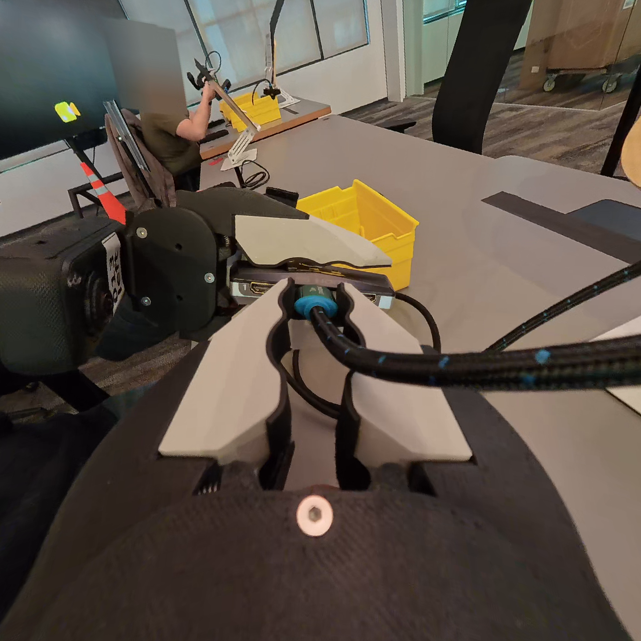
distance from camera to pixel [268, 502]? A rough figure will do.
5 centimetres

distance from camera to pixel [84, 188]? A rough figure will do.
306 centimetres

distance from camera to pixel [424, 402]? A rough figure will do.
8 centimetres

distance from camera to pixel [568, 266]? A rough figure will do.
39 centimetres

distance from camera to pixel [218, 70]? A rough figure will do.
387 centimetres

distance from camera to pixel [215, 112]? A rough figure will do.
329 centimetres

